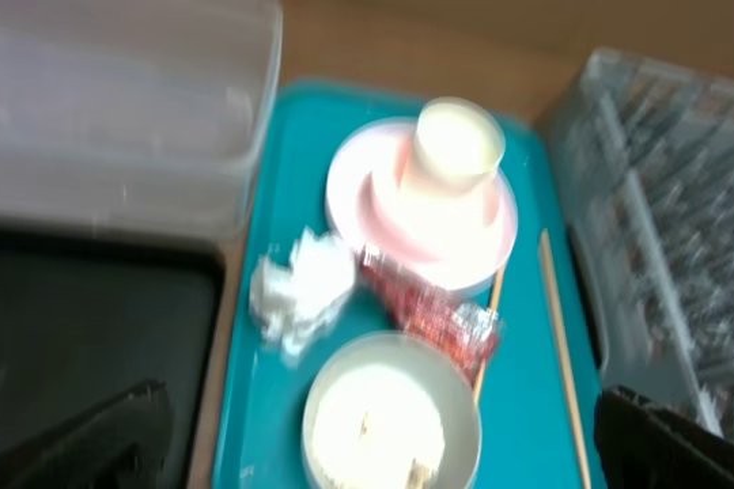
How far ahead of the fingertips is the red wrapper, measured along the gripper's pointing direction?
21 centimetres

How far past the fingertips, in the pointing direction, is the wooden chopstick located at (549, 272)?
31 centimetres

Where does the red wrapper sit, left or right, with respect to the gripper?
Right

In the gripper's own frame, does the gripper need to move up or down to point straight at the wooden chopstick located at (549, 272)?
Down

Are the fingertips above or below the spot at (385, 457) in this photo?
Above

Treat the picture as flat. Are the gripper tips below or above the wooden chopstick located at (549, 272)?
Below

